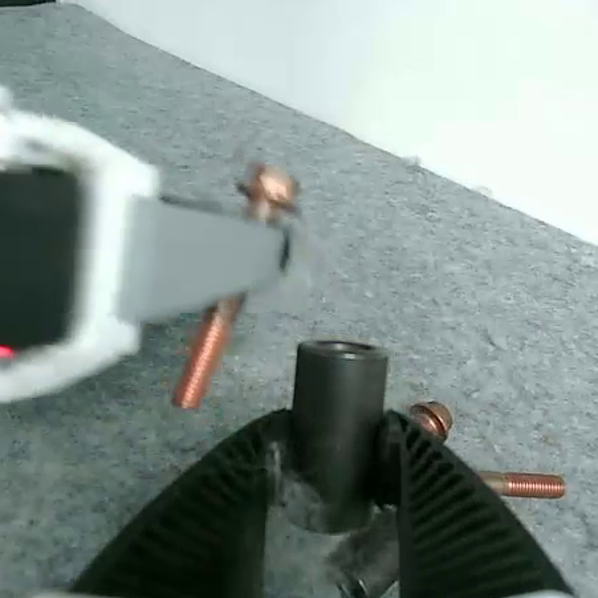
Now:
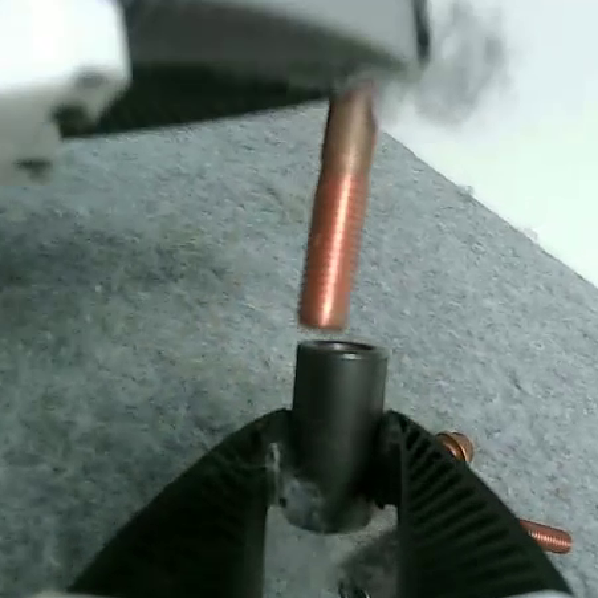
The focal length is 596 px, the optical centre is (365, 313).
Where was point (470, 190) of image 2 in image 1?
[416, 160]
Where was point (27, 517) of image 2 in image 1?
[9, 575]
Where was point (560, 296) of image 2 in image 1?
[523, 245]
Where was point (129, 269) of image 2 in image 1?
hidden
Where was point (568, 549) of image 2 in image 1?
[563, 492]
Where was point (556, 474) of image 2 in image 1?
[541, 421]
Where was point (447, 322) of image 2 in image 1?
[411, 296]
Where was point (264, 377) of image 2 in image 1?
[230, 388]
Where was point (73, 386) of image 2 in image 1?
[37, 438]
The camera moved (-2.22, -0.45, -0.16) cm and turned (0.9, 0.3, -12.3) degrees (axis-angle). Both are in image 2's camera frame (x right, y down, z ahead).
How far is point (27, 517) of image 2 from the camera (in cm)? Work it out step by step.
Match in image 1: (9, 575)
Lens distortion: small
Corrected for the turn = (9, 575) rotated by (-0.9, -0.3, 12.3) degrees = (-47, 504)
Parallax in x = -47 - 27 = -74 px
Pixels from centre = -47 - 365 = -412 px
Depth = (focal length * move right - pixels from centre * move ahead) / parallax = (596 * (-2.22) - (-412) * (-0.16)) / (-74) = (-1323.12 - 65.92) / (-74) = -1389.04 / (-74) = 18.8 cm
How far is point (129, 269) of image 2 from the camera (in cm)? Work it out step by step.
Match in image 1: hidden, so can't triangulate
Depth ≈ 28.4 cm
